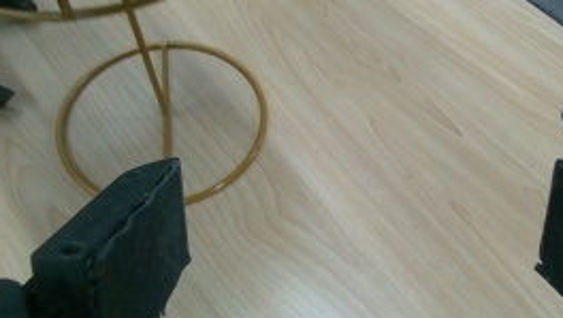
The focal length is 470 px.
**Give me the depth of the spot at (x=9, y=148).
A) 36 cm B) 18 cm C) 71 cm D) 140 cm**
A

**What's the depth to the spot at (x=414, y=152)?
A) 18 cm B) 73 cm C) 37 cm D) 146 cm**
C

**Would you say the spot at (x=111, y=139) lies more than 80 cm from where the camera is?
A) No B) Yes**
A

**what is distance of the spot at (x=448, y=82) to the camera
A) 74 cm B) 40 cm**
B

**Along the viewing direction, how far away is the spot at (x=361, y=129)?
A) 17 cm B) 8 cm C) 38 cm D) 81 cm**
C

